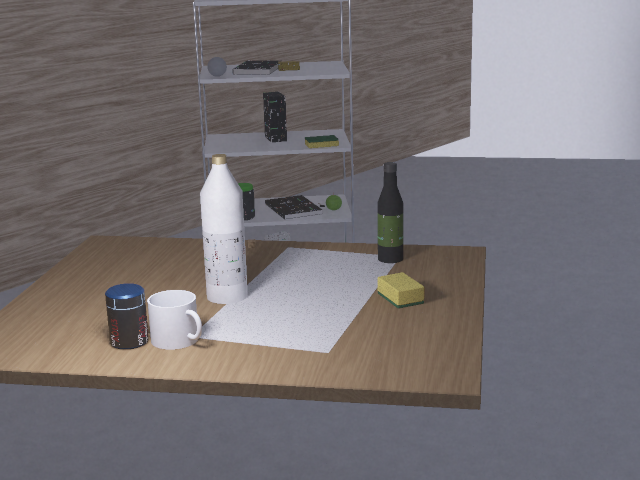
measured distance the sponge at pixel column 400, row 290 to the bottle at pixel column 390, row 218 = 0.28 meters
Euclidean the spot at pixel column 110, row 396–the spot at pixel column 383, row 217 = 1.59 meters
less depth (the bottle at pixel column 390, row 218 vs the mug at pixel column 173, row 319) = the mug
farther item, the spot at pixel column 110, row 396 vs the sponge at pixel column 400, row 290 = the spot at pixel column 110, row 396
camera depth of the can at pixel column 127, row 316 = 1.90 meters
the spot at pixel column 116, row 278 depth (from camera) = 2.30 meters
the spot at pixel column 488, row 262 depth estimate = 4.70 meters
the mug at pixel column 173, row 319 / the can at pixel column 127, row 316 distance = 0.09 meters
